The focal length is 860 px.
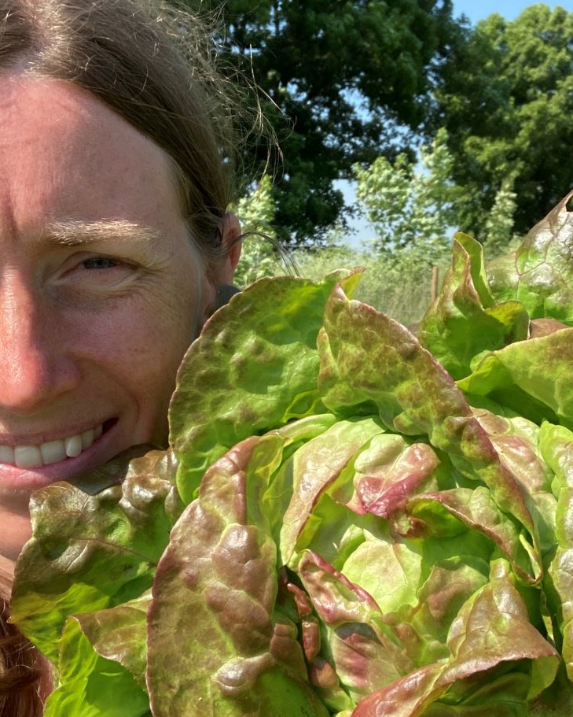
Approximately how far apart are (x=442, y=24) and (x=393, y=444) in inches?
1080

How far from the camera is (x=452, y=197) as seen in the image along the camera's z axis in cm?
1678

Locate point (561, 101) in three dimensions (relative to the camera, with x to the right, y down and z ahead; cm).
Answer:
(1185, -1103, 3752)

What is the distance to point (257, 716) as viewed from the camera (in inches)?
41.9

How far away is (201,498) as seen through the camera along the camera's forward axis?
1136mm

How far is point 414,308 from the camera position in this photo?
10692mm

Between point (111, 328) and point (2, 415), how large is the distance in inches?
9.7

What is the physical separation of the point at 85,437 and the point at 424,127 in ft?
86.1

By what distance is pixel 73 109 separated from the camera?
151cm

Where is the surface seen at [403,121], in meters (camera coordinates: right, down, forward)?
(3.36, -6.79, 24.94)

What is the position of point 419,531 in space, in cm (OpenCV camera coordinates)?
(17, 22, 107)

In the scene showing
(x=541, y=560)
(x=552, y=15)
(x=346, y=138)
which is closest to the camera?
(x=541, y=560)

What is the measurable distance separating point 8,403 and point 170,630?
56 cm

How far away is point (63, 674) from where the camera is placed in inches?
48.7

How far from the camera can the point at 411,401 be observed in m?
1.07

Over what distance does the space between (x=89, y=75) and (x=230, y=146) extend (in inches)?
33.3

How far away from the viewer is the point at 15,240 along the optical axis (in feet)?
4.70

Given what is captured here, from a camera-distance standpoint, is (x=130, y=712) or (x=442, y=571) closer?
(x=442, y=571)

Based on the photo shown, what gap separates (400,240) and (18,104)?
13432mm

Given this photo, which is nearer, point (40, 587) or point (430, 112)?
point (40, 587)

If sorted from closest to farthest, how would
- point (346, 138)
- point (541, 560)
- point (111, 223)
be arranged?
point (541, 560) → point (111, 223) → point (346, 138)

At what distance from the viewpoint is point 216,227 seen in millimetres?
1908

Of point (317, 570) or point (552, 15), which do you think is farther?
point (552, 15)
